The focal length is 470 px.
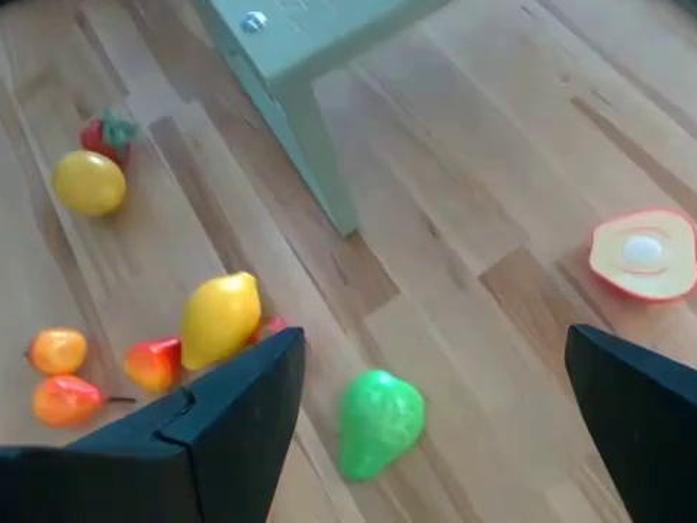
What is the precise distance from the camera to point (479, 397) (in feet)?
0.87

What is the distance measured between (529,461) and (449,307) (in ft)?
0.32

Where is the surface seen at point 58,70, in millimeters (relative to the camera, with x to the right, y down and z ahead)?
(-247, -164, 430)

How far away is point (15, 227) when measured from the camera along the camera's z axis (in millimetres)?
375

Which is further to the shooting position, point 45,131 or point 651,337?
point 45,131

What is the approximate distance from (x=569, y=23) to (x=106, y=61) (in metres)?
0.38

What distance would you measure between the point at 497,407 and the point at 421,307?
7.3cm

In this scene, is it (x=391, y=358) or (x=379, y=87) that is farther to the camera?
(x=379, y=87)

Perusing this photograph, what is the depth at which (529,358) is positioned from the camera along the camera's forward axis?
26.6 cm

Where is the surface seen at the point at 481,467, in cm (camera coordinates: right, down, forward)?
(7.3, 11.3, 25.1)

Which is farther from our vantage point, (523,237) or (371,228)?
(371,228)

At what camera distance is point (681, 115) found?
0.980ft

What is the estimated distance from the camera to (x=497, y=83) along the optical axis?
1.107 ft

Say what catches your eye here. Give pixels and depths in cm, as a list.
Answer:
- halved fruit (643, 254): 24.5 cm
- green fruit (379, 422): 25.1 cm

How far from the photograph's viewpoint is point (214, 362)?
283 mm

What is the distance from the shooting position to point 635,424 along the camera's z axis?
76 mm

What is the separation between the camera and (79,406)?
0.29 metres

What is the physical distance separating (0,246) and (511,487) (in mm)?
388
